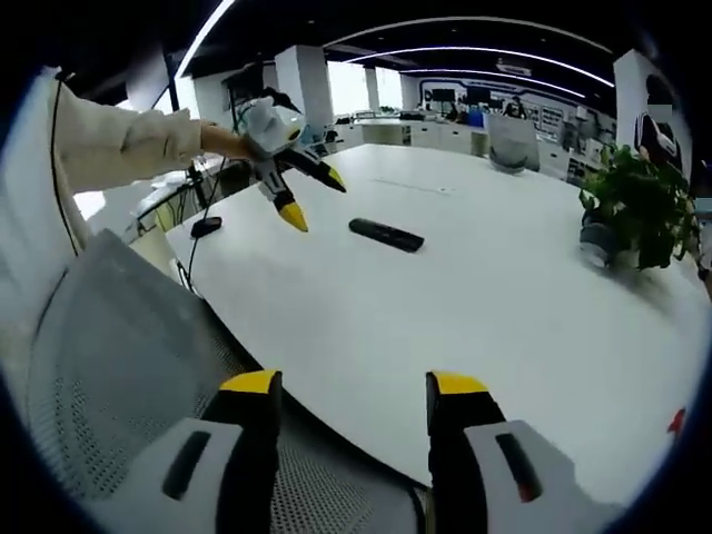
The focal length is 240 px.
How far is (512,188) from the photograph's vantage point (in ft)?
1.941

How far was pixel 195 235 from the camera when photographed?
52.9 centimetres

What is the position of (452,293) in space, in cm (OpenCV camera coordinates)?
(13.5, 3.6, 30.2)

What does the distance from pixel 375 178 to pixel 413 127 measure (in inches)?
91.58

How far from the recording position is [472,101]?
369.6 cm

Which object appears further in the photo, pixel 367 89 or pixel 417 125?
pixel 367 89

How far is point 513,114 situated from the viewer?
3365mm

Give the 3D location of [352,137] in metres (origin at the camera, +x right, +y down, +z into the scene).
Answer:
(-0.032, -1.906, 3.074)

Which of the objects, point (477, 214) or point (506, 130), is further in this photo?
point (506, 130)

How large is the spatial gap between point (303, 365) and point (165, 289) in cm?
24.1

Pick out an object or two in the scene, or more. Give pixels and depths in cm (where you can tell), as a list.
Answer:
- grey mesh chair (122, 367)
- remote control (386, 234): 41.5 cm

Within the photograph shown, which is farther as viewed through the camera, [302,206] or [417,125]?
[417,125]

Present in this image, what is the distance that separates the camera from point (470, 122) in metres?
2.462

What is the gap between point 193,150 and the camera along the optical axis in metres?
0.250

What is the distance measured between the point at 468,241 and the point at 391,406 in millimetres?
316

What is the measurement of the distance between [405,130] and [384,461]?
3.446 m

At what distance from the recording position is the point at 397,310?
0.290m

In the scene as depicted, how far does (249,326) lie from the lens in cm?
29.3
